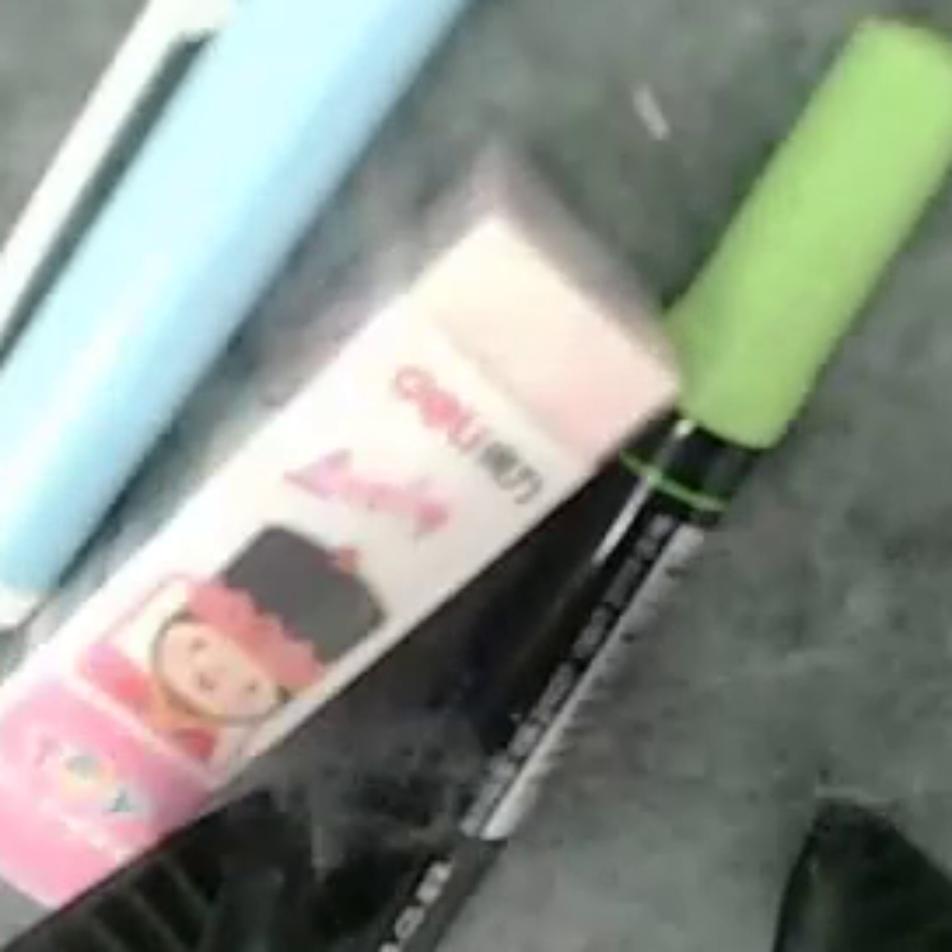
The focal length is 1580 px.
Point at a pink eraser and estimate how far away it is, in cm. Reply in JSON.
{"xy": [491, 376], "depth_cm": 9.7}
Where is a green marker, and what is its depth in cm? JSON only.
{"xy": [897, 106], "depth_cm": 9.6}
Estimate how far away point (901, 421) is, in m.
0.11
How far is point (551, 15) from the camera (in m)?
0.10
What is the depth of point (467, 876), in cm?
12.3
